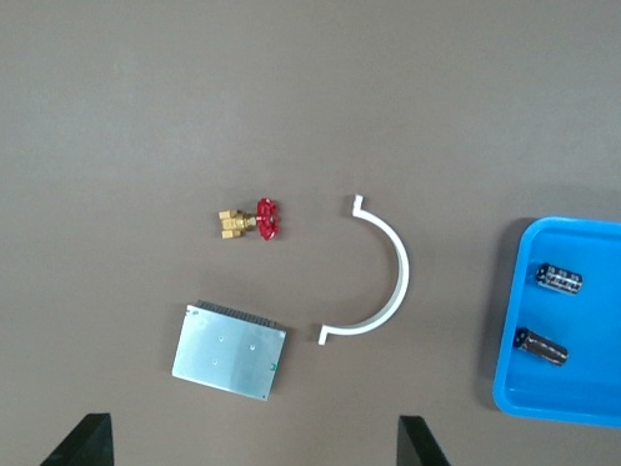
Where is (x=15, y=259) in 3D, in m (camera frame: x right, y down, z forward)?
(-0.400, 0.035, 0.633)

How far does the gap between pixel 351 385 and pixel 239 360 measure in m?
0.161

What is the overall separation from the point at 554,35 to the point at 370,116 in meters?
0.240

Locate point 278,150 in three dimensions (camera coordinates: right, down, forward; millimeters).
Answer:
(-42, -105, 623)

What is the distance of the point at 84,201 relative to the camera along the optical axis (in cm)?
62.6

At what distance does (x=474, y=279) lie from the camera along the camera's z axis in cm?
64.4

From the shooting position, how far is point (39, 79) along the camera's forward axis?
0.609 metres

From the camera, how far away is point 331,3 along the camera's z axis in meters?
0.605

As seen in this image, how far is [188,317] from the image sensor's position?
60.6 centimetres

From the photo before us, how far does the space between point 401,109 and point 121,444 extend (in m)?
0.597

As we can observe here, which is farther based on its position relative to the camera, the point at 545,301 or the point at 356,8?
the point at 545,301

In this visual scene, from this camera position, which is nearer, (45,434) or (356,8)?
(356,8)

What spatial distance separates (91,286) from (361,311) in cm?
36.6

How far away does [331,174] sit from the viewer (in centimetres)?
62.7

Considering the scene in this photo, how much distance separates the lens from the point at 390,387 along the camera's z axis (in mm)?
659

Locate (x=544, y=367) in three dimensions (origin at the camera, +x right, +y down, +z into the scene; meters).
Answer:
(0.314, 0.182, 0.656)

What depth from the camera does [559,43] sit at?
614 millimetres

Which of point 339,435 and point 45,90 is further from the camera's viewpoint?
point 339,435

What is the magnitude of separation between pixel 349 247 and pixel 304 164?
12.3 cm

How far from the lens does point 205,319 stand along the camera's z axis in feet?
1.991

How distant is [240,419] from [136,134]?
41.0 centimetres
